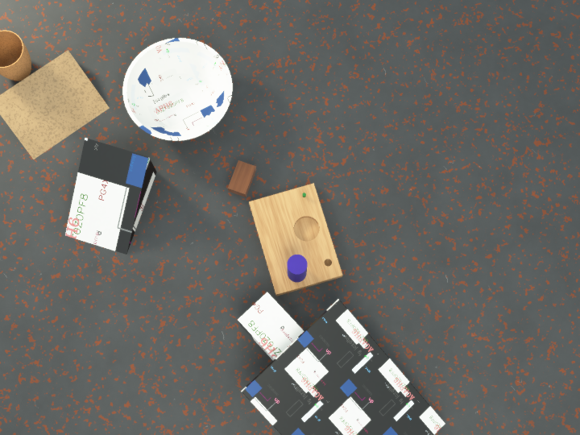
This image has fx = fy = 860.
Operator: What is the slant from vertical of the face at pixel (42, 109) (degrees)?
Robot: Approx. 69 degrees.
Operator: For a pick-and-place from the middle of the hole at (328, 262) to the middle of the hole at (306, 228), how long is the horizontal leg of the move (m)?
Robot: Approx. 0.05 m.
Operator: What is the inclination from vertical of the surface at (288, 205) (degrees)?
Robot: Approx. 90 degrees.
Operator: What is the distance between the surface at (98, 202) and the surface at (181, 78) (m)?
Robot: Approx. 0.18 m.
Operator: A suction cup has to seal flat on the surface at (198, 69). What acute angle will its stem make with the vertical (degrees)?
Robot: Approx. 51 degrees.
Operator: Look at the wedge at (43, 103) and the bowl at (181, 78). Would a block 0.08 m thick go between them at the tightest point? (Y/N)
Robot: N.
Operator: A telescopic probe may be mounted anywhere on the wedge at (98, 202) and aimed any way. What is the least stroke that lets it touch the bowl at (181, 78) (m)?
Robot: Approx. 0.03 m.
